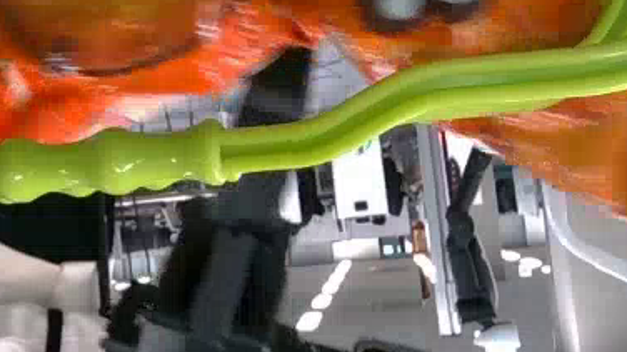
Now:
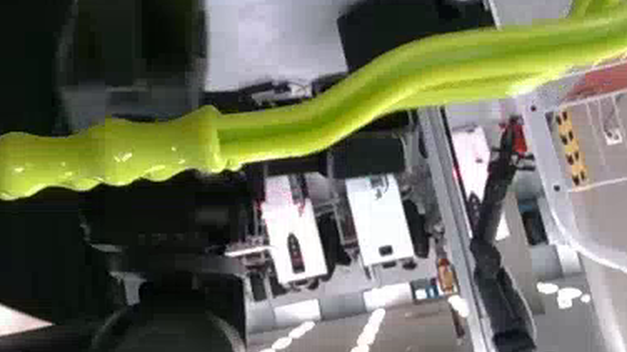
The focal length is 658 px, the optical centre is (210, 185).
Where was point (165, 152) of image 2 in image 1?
moved
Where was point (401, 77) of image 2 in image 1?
moved
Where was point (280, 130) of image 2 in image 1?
moved
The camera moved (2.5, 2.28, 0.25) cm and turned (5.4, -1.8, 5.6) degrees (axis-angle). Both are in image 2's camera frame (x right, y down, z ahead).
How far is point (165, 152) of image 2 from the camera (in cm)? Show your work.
Same point in image 1: it moved, so can't triangulate
Depth by eye ≈ 16.1 cm
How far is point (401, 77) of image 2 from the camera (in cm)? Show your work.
Same point in image 1: it moved, so can't triangulate
Depth by eye ≈ 15.5 cm
